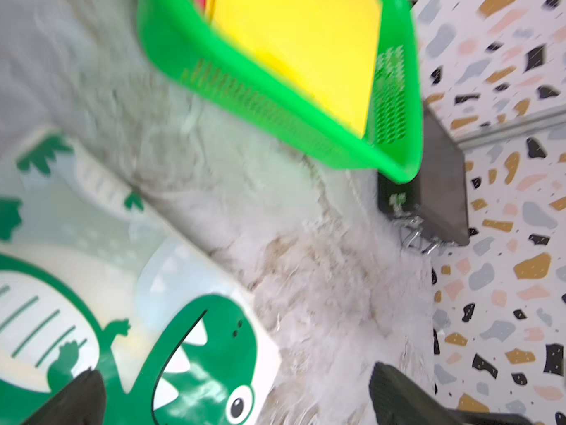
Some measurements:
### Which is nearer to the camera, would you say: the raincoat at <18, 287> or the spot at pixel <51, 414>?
The spot at pixel <51, 414>.

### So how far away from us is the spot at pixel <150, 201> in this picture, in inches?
The depth is 8.1 in.

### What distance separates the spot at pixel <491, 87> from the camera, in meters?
Estimated at 0.590 m.

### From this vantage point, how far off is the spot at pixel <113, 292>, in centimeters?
14.2 cm or so.

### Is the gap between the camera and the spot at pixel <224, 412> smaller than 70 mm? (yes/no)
no

